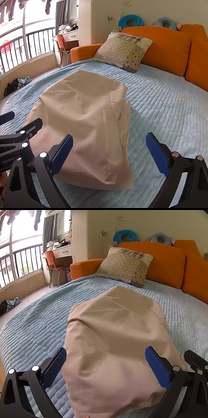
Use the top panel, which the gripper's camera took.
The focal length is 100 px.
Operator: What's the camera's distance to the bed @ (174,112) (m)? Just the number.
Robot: 0.318
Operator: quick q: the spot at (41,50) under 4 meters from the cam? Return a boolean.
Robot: true
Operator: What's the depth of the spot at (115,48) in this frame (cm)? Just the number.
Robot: 64.3
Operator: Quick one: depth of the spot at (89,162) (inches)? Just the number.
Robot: 5.5
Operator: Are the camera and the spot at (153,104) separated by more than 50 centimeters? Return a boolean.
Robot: false
